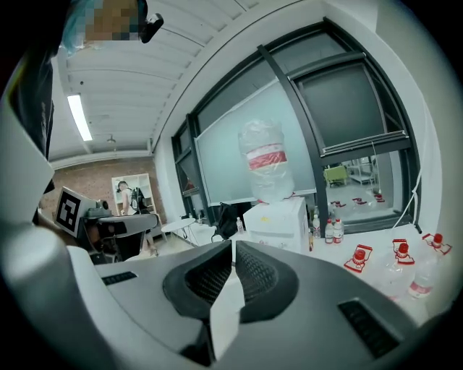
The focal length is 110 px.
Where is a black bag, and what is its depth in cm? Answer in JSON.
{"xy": [227, 227], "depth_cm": 138.1}
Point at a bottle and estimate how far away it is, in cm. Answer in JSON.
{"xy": [317, 234], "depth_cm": 87.1}
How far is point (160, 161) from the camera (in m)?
2.740
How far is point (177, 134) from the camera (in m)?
2.630
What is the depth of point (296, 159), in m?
0.974
